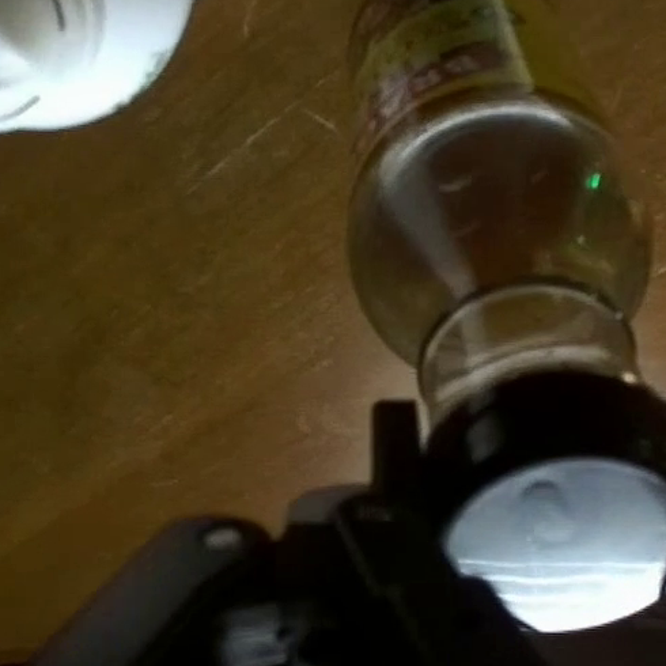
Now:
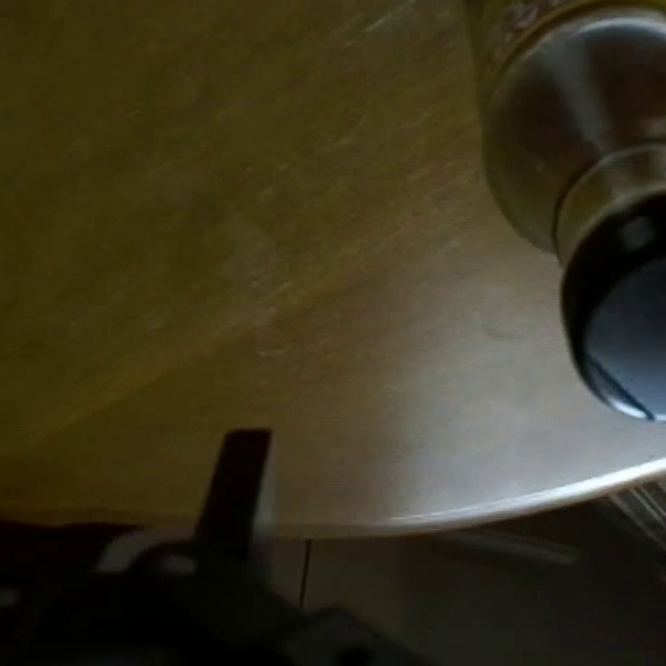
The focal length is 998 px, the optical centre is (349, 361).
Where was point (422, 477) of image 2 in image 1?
hidden
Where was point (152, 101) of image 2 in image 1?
[9, 259]
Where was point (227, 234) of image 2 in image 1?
[103, 376]
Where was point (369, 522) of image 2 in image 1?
hidden
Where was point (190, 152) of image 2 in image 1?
[54, 303]
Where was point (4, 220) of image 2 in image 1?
out of view
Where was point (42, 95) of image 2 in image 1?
out of view
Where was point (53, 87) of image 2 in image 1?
out of view
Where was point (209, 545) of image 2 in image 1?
on the gripper
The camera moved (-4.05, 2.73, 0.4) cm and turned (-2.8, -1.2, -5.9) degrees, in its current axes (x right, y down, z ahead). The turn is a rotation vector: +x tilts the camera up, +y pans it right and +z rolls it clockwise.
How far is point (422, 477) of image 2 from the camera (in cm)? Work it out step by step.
Match in image 1: hidden, so can't triangulate
Depth ≈ 46.4 cm
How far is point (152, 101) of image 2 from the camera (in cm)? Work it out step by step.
Match in image 1: (9, 259)
Lens distortion: small
Without the rotation = (9, 259) rotated by (2.8, 1.2, 5.9) degrees = (45, 177)
Shift in x = 45 - 152 = -107 px
Pixels from centre = 45 - 349 = -304 px
Depth = (focal length · move right - pixels from centre · move ahead) / shift = (998 · (-4.05) - (-304) · 0.4) / (-107) = (-4041.9 - (-121.6)) / (-107) = -3920.3 / (-107) = 36.6 cm
